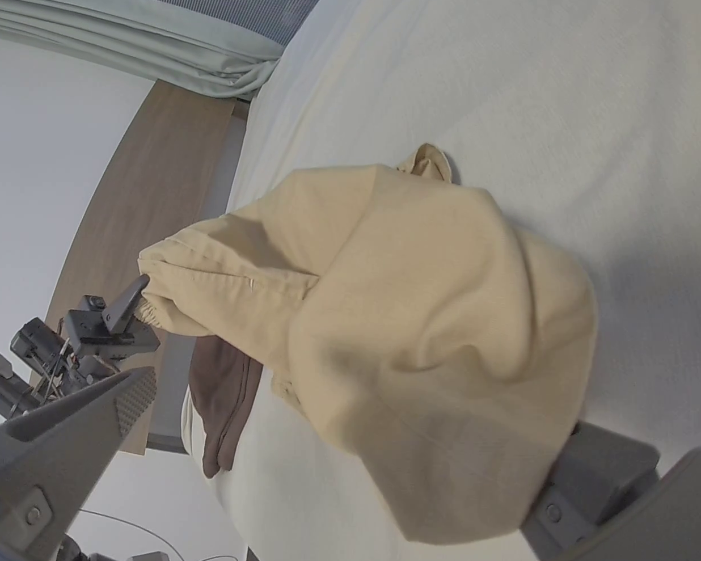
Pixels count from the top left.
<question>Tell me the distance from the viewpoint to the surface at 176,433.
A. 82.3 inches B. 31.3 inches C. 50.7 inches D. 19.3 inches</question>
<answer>B</answer>
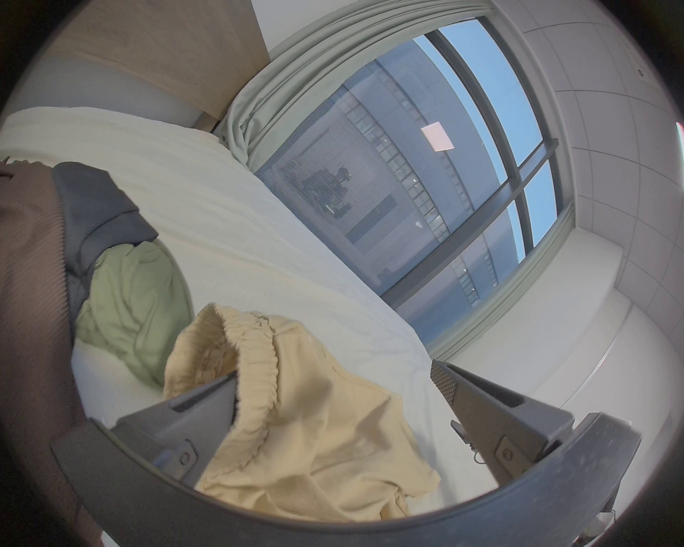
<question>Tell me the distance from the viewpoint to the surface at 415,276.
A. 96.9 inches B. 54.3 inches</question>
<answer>B</answer>
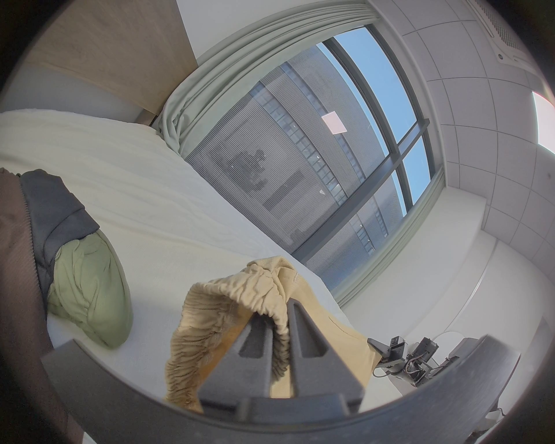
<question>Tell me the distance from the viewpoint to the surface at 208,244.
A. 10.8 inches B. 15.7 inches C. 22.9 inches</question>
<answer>B</answer>
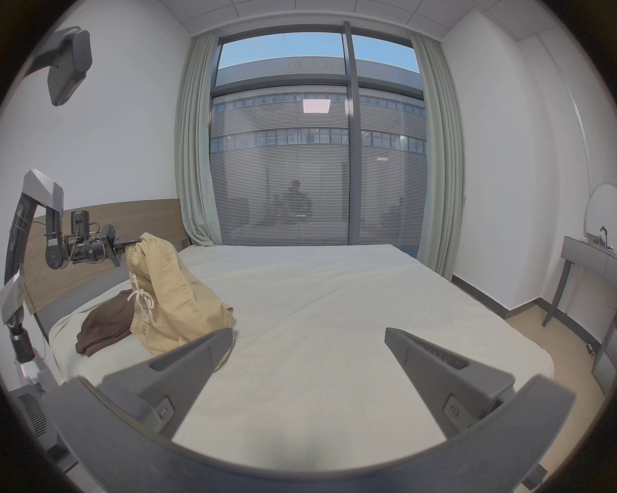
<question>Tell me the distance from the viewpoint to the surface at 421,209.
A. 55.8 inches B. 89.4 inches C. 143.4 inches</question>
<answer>A</answer>
